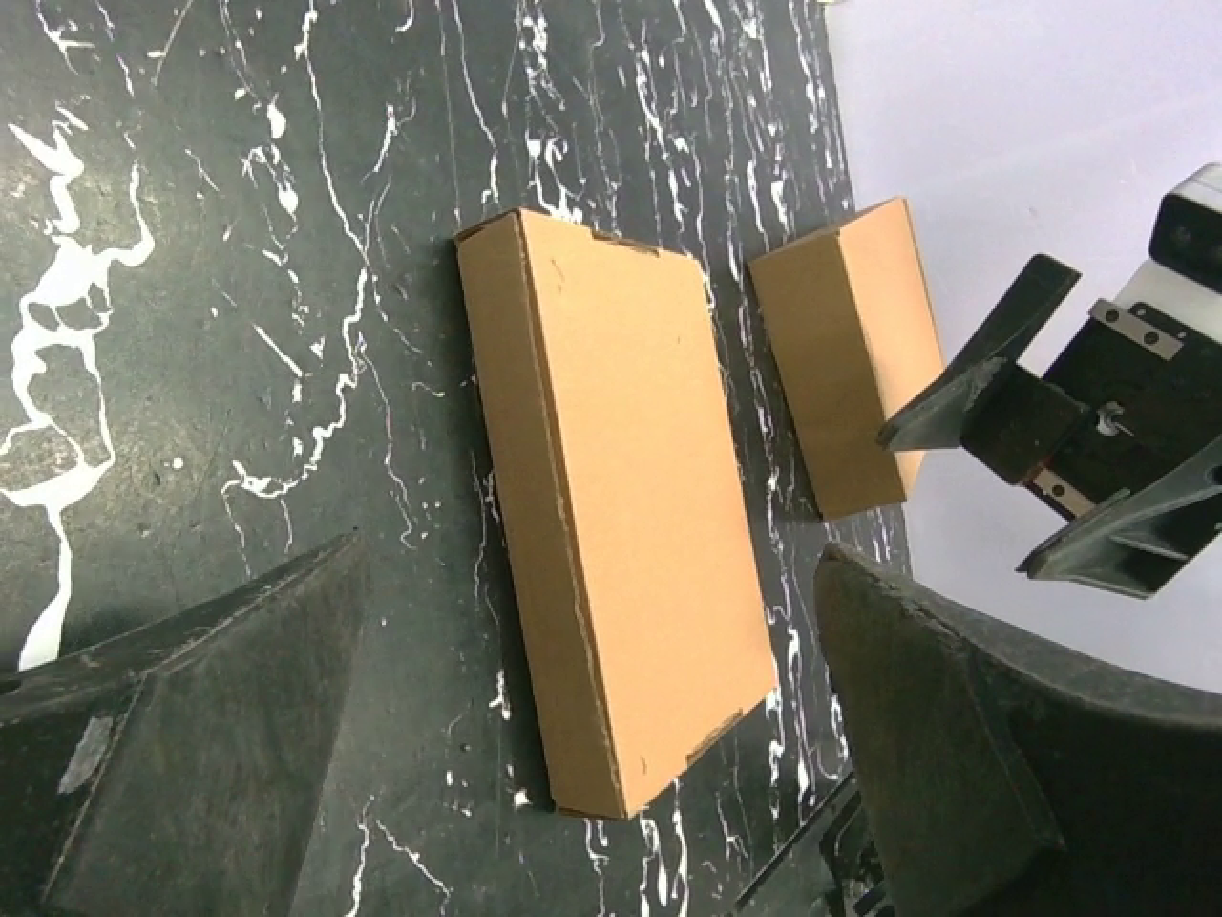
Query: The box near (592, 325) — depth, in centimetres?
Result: Approx. 26 cm.
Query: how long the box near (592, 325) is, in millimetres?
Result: Approx. 198 mm.
